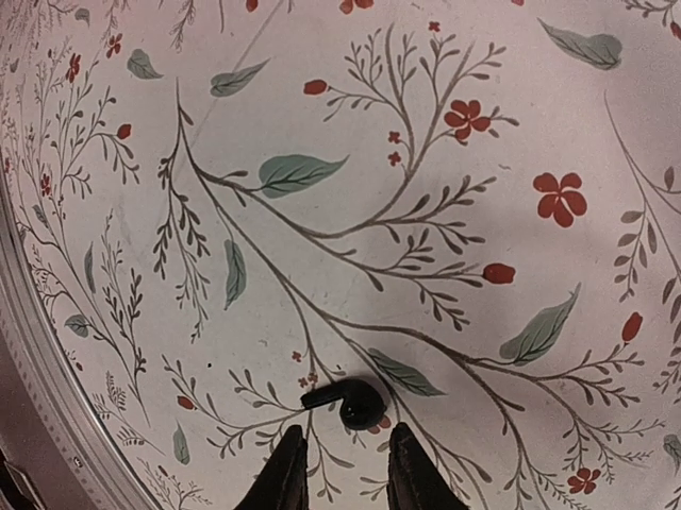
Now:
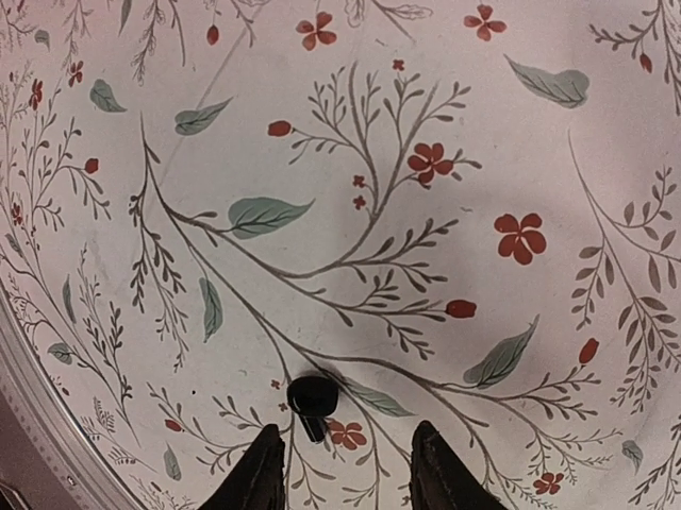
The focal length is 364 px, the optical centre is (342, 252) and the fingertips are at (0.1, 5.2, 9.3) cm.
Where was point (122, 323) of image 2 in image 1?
[142, 291]
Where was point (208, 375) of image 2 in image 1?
[225, 346]
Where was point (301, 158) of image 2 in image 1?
[336, 115]
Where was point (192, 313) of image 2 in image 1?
[214, 278]
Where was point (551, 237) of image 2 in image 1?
[592, 199]
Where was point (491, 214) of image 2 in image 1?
[529, 172]
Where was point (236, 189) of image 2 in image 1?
[269, 147]
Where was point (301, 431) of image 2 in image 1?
[320, 411]
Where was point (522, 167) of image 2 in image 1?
[560, 126]
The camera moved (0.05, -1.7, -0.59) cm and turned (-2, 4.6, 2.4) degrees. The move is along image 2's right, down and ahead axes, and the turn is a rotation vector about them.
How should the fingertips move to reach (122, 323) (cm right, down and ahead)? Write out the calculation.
In image 1: (142, 291)
Lens distortion: too large to triangulate
Estimated depth ~ 15.0 cm
Right of the camera ~ -10.5 cm
Down from the camera ~ 3.4 cm
From the fingertips = (right, down, depth) - fingertips = (-10.5, 3.4, 15.0) - (0.1, 5.2, 9.3) = (-10.6, -1.8, 5.7) cm
Would the fingertips close on that exact spot? no
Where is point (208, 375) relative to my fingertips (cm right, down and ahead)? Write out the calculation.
In image 1: (225, 346)
Lens distortion: too large to triangulate
Estimated depth ~ 14.1 cm
Right of the camera ~ -5.7 cm
Down from the camera ~ 5.2 cm
From the fingertips = (right, down, depth) - fingertips = (-5.7, 5.2, 14.1) - (0.1, 5.2, 9.3) = (-5.8, 0.0, 4.8) cm
Would the fingertips close on that exact spot? no
